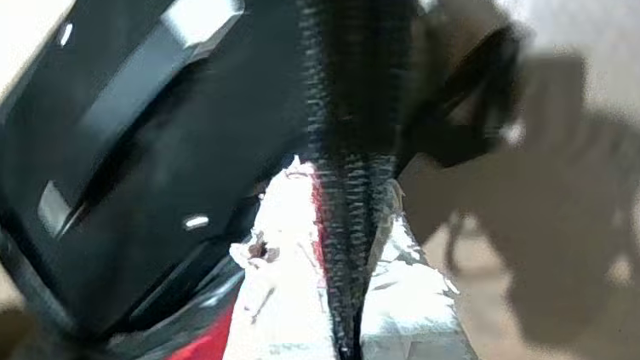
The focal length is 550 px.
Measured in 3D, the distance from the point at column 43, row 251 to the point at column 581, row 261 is 41.3 cm.
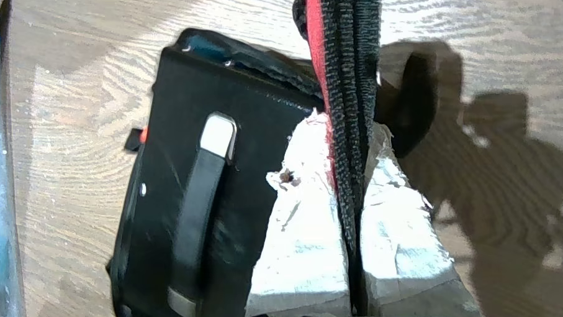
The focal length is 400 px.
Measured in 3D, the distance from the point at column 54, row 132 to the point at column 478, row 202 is 60.0 cm.
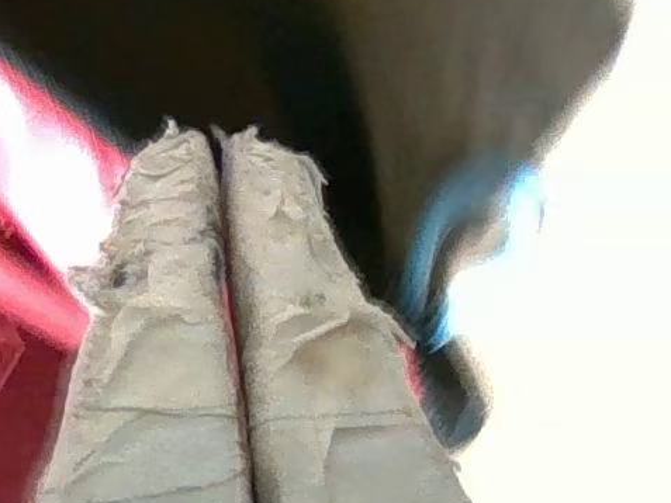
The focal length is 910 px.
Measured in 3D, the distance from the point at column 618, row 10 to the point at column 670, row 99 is 3.3 cm.
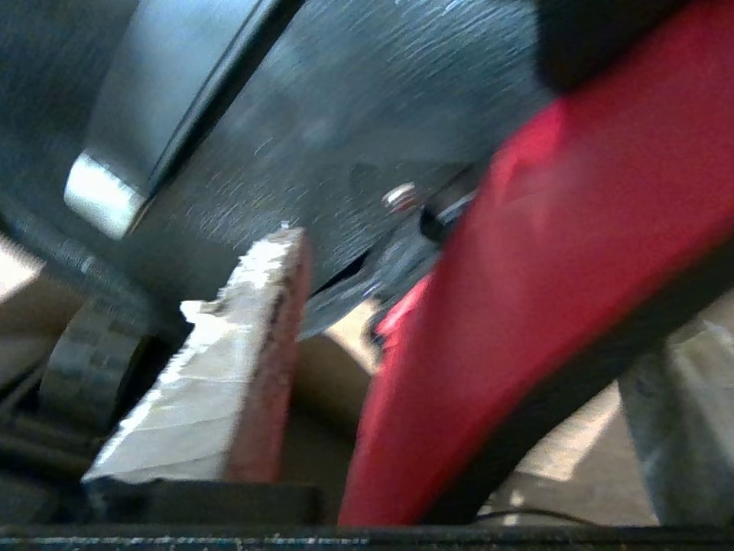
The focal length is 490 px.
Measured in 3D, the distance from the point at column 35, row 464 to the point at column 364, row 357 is 22.9 cm.
